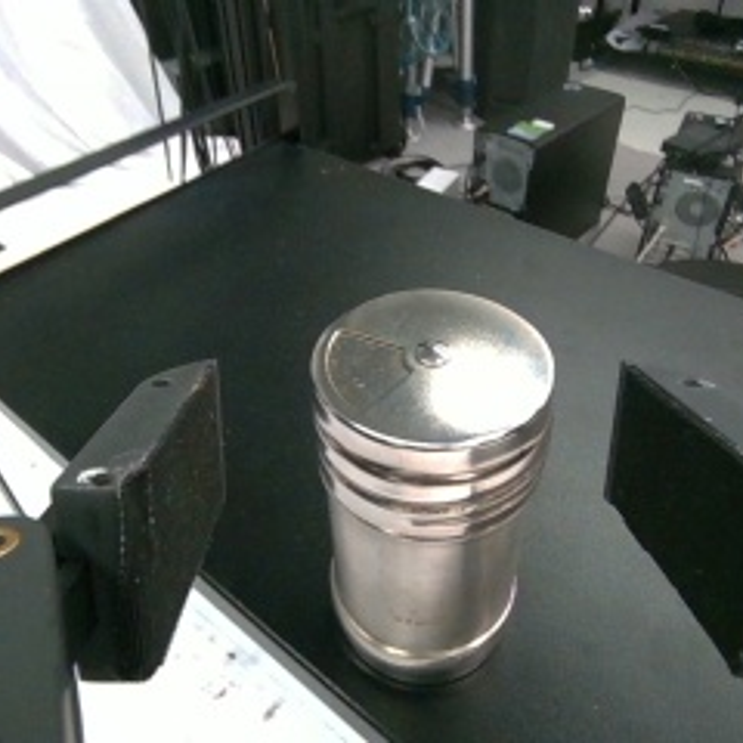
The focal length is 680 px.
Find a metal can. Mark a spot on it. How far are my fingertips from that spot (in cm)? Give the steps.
Where the fingertips would meet: pixel (408, 409), depth ≈ 11.2 cm
Metal can: pixel (431, 363), depth ≈ 11.2 cm
Ahead = object depth - fingertip depth = 11.2 - 11.2 = 0.0 cm
Right of the fingertips ≈ 0.4 cm
Down from the fingertips ≈ -0.8 cm
Total distance = sqrt(ahead^2 + right^2 + down^2) = sqrt(0.0^2 + 0.4^2 + (-0.8)^2) = 0.9 cm
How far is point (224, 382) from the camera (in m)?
0.226
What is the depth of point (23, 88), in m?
1.621
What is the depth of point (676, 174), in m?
1.398
